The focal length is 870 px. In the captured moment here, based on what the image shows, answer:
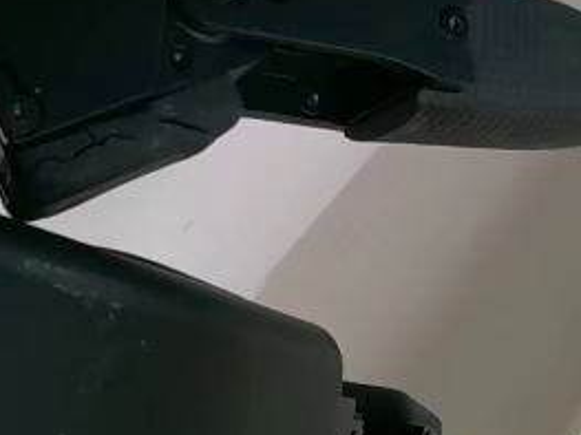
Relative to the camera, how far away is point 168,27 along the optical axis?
0.272ft

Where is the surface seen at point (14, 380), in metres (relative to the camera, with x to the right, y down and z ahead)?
(-0.021, 0.012, 0.067)

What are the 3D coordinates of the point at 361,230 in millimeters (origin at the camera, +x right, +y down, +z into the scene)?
(54, 9, 675)

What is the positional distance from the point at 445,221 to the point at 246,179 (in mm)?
225

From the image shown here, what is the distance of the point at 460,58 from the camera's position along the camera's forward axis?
0.311 ft

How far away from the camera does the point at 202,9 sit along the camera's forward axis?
82 millimetres

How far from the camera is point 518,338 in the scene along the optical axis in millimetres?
669

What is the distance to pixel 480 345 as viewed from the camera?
26.21 inches

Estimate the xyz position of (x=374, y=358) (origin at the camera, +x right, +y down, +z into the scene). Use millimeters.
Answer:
(62, 103, 660)

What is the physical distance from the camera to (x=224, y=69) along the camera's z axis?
85 mm

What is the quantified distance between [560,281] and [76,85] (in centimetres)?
65.5

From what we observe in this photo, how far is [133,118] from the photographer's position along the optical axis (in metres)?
0.082

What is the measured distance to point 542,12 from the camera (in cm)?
10.2

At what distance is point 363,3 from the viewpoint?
9.1 centimetres
